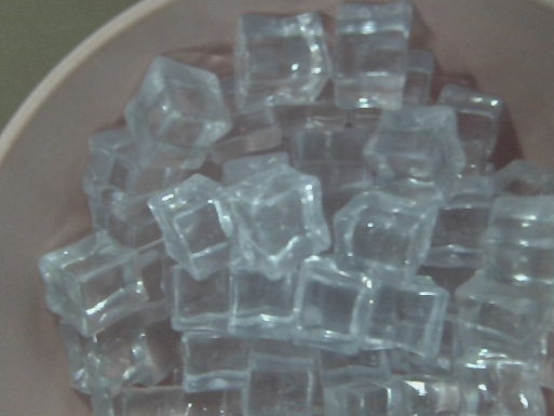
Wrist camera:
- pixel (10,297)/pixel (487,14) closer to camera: Pixel (487,14).
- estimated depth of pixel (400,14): 126 millimeters.
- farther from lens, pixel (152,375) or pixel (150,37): Pixel (152,375).
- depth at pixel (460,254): 151 millimeters.
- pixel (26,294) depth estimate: 149 millimeters.
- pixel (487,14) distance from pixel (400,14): 21 millimeters.
